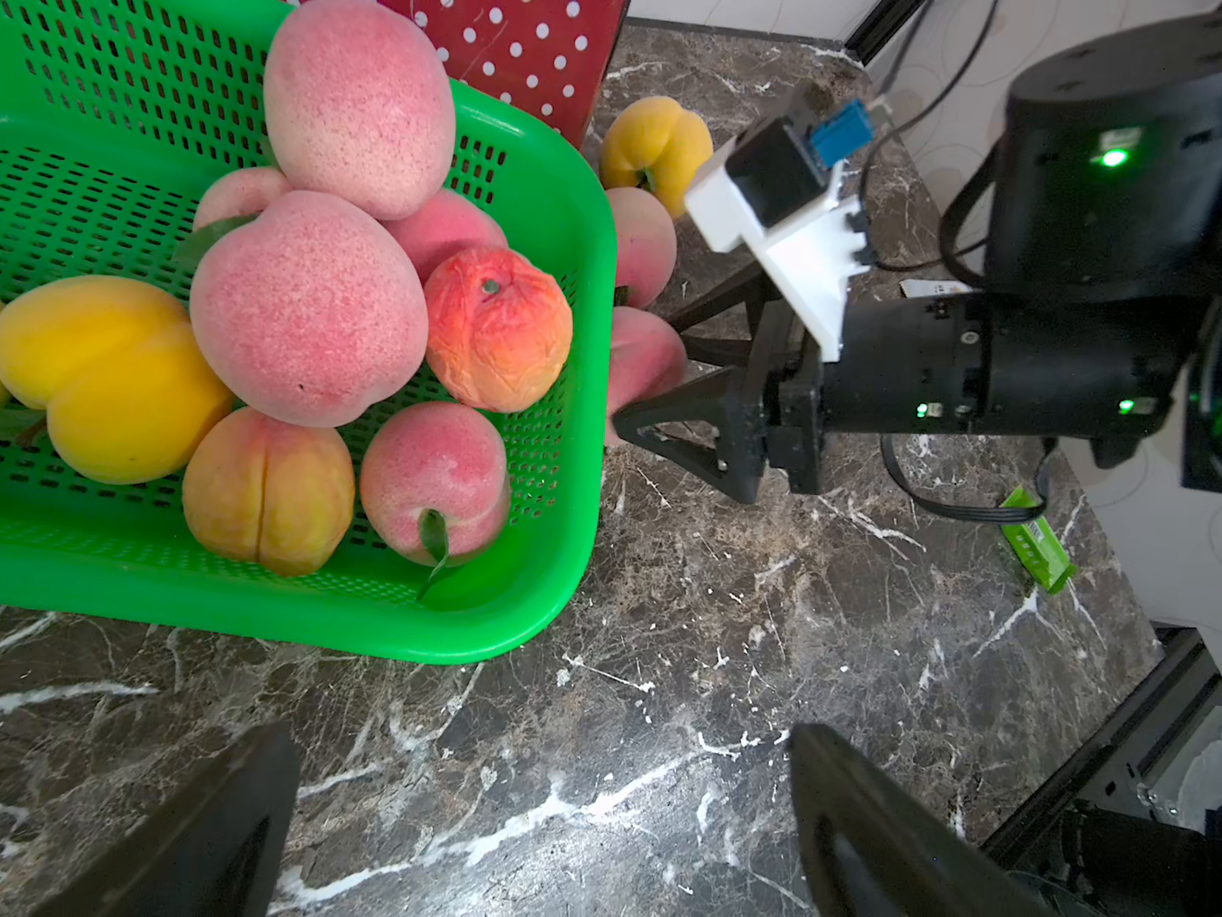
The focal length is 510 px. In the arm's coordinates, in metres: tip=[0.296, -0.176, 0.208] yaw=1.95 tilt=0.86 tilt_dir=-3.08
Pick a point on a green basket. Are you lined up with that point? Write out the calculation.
Green basket: pixel (509, 620)
Spot straight below the gripper: (409, 683)
Gap right in the image ≈ 0.026 m
Gap up in the image ≈ 0.026 m
Image right, in the arm's axes = (cos(yaw), sin(yaw)) = (cos(1.95), sin(1.95)) = (-0.370, 0.929)
Image up, in the arm's axes = (-sin(yaw), cos(yaw)) = (-0.929, -0.370)
Move = gap right · image right + gap up · image up = 0.026 · (-0.370, 0.929) + 0.026 · (-0.929, -0.370) = (-0.034, 0.015) m
Target = tip + move = (0.296, -0.176) + (-0.034, 0.015) = (0.262, -0.161) m
Length of the move = √((-0.034)² + 0.015²) = 0.037 m
Lined up (within 0.02 m)? 0.037 ≥ 0.02, so no
